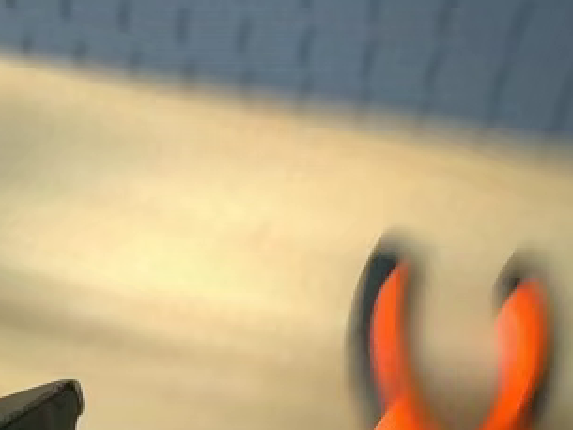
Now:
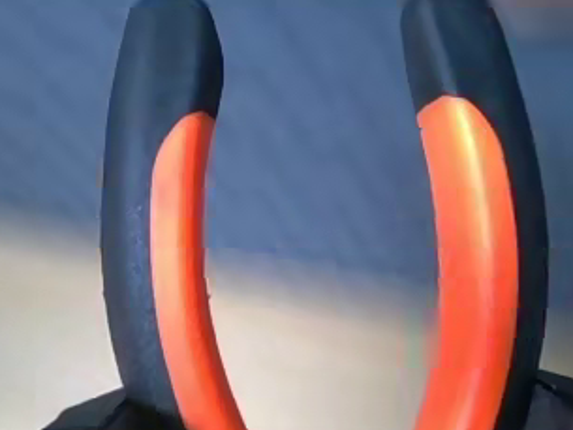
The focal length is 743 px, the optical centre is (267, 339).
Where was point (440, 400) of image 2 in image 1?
moved
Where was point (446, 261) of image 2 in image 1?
moved
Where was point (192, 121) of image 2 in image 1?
moved
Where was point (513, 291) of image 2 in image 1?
moved
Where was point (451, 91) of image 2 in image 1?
moved
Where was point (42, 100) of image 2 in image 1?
out of view
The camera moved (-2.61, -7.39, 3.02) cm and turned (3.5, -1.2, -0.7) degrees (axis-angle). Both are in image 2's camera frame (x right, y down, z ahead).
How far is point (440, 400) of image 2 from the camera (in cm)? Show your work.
Match in image 1: it moved, so can't triangulate
Depth ≈ 8.8 cm
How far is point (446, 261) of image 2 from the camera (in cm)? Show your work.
Match in image 1: it moved, so can't triangulate
Depth ≈ 9.1 cm
